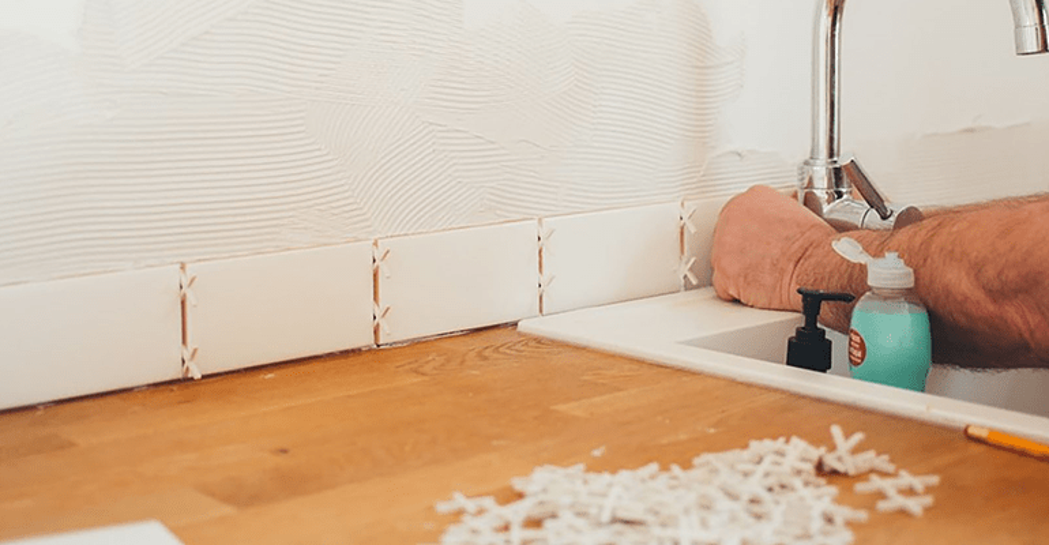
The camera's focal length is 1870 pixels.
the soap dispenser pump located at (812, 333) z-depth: 1.6 m
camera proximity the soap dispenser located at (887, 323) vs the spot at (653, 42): the soap dispenser located at (887, 323)
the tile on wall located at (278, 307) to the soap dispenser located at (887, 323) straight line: 0.5 m
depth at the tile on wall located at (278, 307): 1.6 m
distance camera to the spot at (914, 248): 1.6 m
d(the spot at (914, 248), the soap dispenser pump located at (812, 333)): 0.1 m
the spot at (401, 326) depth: 1.6 m
